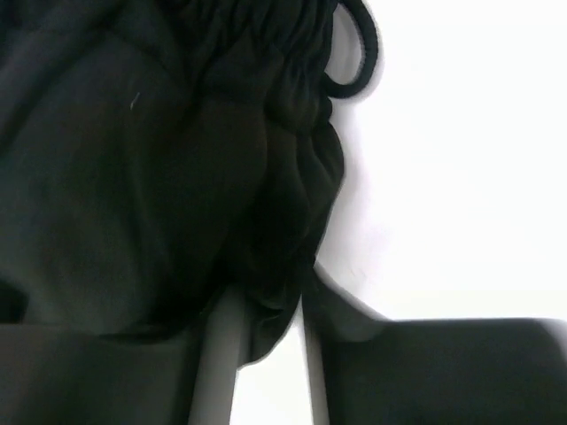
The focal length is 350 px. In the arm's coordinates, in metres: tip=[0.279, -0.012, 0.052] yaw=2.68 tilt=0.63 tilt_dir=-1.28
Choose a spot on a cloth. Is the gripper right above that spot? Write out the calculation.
Cloth: at (275, 310)
Going straight down, the gripper lands at: (272, 257)
Offset right in the picture ≈ 0.010 m
Offset up in the picture ≈ -0.013 m
Picture right, in the arm's axes = (cos(yaw), sin(yaw)) = (cos(2.68), sin(2.68)) = (-0.895, 0.445)
Picture up, in the arm's axes = (-sin(yaw), cos(yaw)) = (-0.445, -0.895)
Move = offset right × picture right + offset up × picture up = 0.010 × (-0.895, 0.445) + (-0.013) × (-0.445, -0.895) = (-0.003, 0.016) m
New position = tip + move = (0.279, -0.012) + (-0.003, 0.016) = (0.276, 0.004) m
Length of the move = √((-0.003)² + 0.016²) = 0.016 m
Lined up (within 0.02 m)? 0.016 < 0.02, so yes
